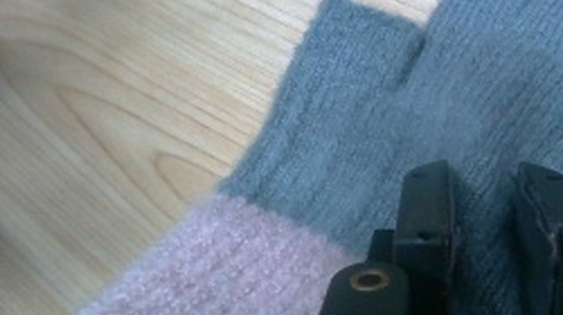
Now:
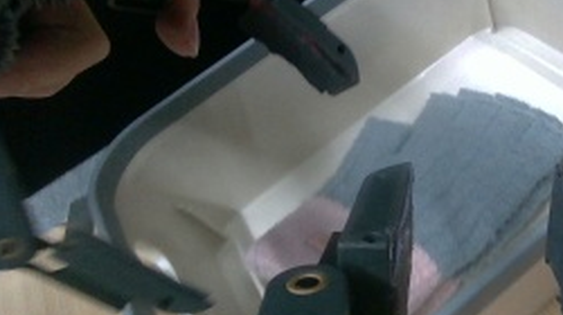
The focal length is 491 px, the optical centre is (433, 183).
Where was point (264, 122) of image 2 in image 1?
out of view
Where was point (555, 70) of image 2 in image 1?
out of view
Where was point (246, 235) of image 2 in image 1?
out of view
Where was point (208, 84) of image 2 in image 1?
out of view
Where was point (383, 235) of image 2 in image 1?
on the gripper
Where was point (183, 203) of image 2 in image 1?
out of view
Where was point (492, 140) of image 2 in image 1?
out of view
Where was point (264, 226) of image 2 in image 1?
out of view
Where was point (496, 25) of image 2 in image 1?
out of view
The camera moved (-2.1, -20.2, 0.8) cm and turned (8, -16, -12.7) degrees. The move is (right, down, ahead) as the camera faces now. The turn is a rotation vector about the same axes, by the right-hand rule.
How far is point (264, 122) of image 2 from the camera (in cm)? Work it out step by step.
Same point in image 1: out of view, so can't triangulate
Estimated depth ≈ 29.1 cm
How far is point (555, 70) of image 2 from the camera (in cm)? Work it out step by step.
Same point in image 1: out of view, so can't triangulate
Estimated depth ≈ 30.7 cm
